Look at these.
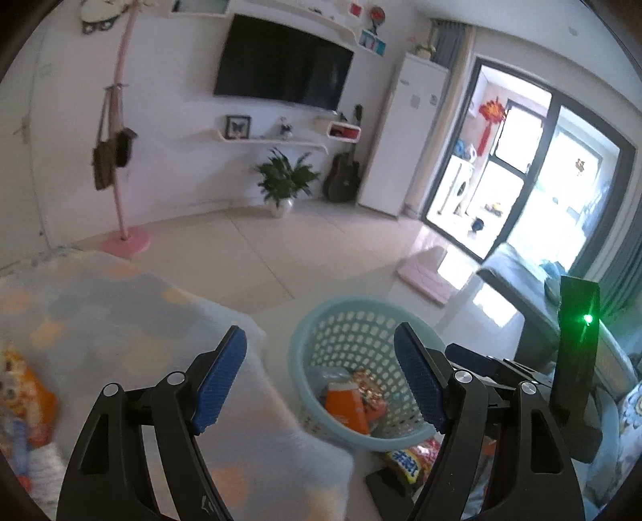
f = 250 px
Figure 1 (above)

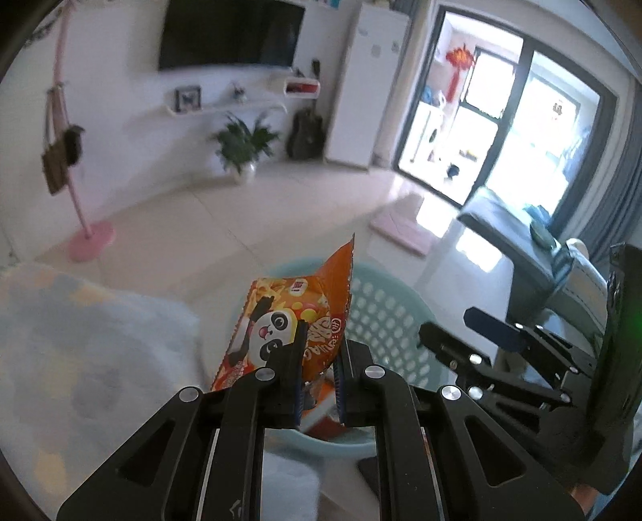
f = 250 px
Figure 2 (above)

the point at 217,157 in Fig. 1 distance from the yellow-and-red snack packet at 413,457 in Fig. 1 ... 189.4cm
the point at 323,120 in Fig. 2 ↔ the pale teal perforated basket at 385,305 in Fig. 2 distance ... 234.0cm
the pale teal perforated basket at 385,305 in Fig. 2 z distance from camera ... 36.5cm
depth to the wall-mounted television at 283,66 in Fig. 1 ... 130.6cm
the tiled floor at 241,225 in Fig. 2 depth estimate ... 138.7cm
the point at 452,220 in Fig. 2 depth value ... 112.8cm
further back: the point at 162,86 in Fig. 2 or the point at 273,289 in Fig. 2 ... the point at 162,86 in Fig. 2
